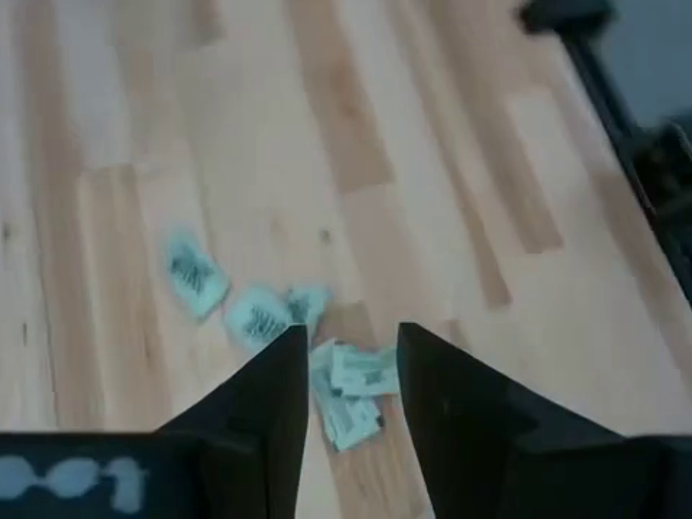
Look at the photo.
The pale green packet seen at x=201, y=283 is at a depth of 12.3 in.
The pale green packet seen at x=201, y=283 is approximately 1.2 in in width.
